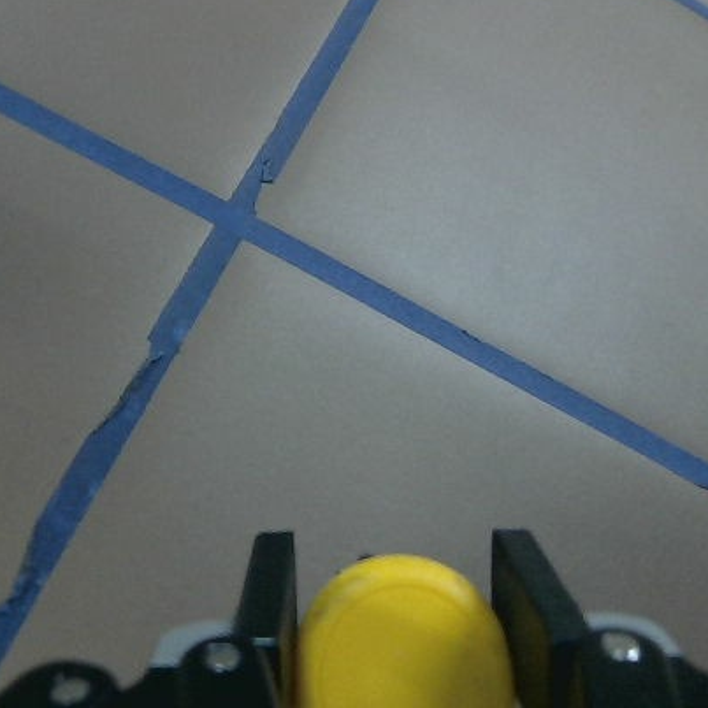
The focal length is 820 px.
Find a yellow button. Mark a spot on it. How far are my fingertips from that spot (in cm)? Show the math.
Where the fingertips would meet: pixel (392, 580), depth ~ 16.0 cm
Yellow button: pixel (401, 633), depth ~ 12.5 cm
Ahead = object depth - fingertip depth = 12.5 - 16.0 = -3.5 cm
Right of the fingertips ~ -0.1 cm
Down from the fingertips ~ -0.4 cm
Distance = sqrt(ahead**2 + right**2 + down**2) = sqrt((-3.5)**2 + (-0.1)**2 + (-0.4)**2) = 3.5 cm
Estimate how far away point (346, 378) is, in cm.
26.1
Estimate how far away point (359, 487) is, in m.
0.25
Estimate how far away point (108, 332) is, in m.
0.24
